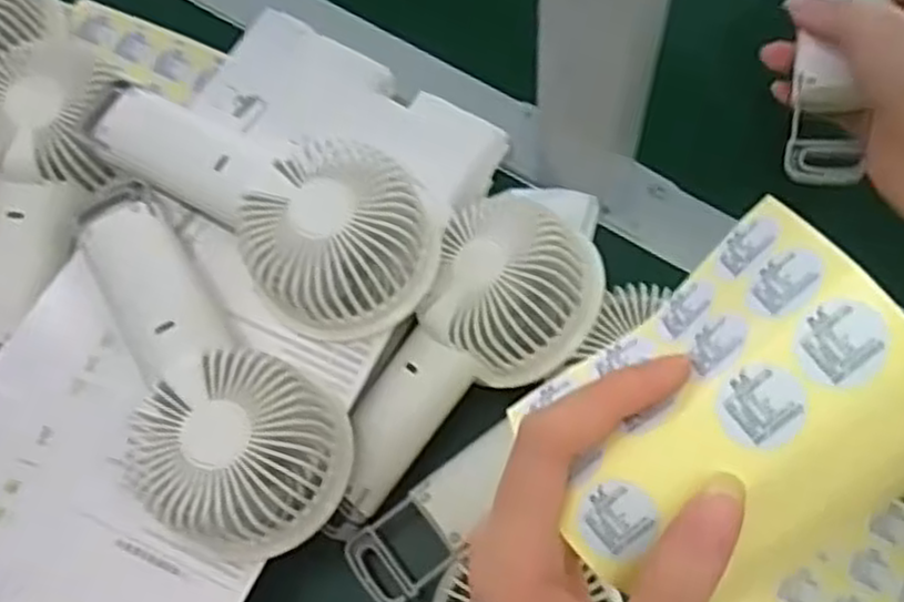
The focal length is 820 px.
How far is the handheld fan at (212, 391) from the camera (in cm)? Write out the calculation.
Endpoints: (79, 232), (333, 512)
Real size ≈ 16.6 cm
Size in pixels = √((333 − 79)² + (512 − 232)²) = 378 px
Depth = focal length × real size ÷ size in pixels = 820 × 16.6 ÷ 378 = 36.0 cm
